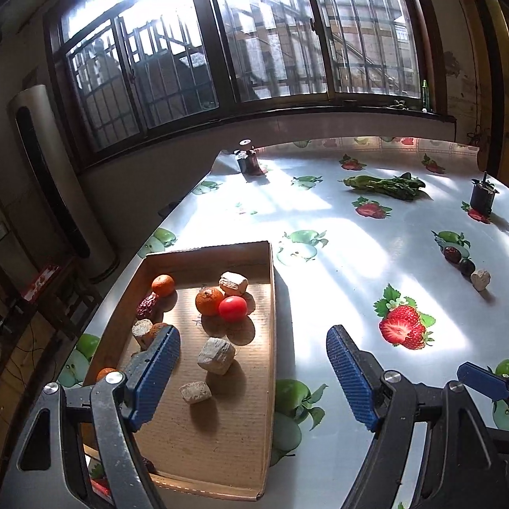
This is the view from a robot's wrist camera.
Prompt: Would nudging the red date leftward in the camera's view give it more room from the red tomato seen at (233, 308)?
Response: Yes

Prompt: If the red tomato seen at (233, 308) is handed over to where the red date sits, which way does it travel in the image, left or right?
Response: Left

